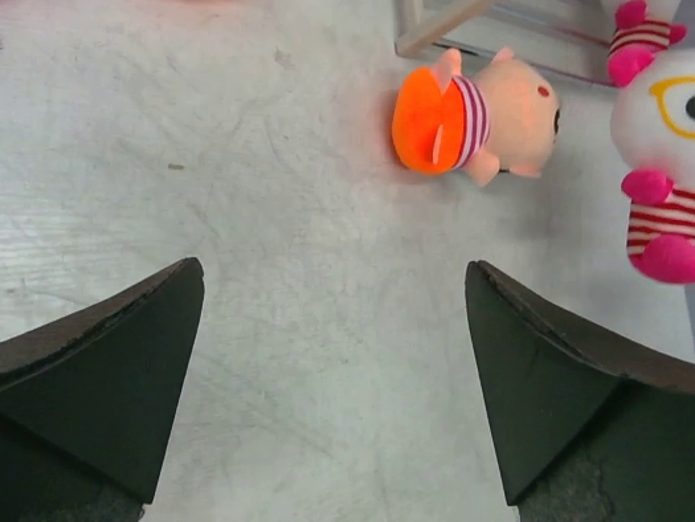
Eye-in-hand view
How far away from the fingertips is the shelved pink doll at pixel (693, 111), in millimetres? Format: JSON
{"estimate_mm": 361}
